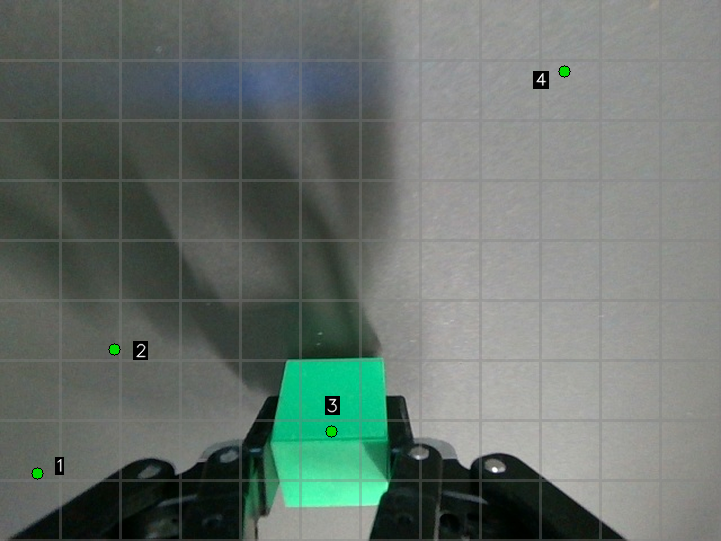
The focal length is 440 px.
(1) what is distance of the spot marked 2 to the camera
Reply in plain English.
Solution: It's about 144 mm away.
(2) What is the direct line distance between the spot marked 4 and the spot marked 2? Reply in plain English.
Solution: 159 mm or so.
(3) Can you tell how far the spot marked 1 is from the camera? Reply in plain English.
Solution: 171 mm, roughly.
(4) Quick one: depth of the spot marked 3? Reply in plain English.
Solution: Approximately 129 mm.
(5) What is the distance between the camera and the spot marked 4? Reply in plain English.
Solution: It's about 114 mm away.
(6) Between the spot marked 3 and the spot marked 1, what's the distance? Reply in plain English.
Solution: About 130 mm.
